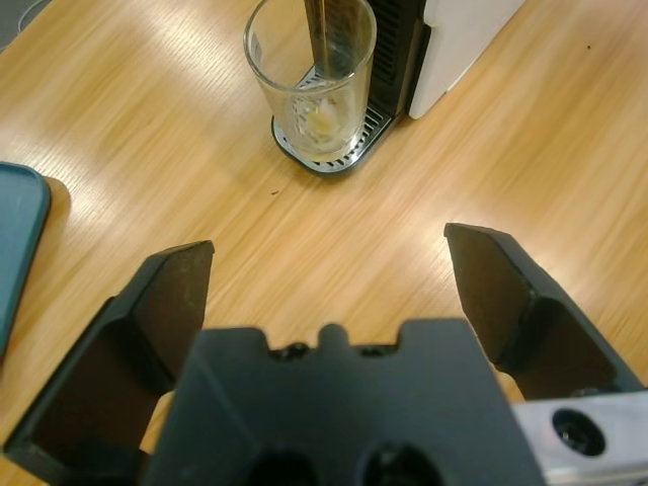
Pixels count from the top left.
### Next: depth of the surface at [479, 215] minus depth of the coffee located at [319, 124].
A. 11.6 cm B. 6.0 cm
B

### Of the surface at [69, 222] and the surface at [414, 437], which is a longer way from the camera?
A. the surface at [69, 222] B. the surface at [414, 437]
A

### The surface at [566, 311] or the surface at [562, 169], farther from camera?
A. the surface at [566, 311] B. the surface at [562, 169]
B

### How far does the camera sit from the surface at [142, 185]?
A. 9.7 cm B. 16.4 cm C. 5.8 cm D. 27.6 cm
D

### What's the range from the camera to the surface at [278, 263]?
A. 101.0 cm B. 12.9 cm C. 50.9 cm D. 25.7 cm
D

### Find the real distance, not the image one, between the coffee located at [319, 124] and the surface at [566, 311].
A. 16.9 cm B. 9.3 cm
A

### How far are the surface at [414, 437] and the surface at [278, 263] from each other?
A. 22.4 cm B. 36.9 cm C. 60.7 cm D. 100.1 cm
A

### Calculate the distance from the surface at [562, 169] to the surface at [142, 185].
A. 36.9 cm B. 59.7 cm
A

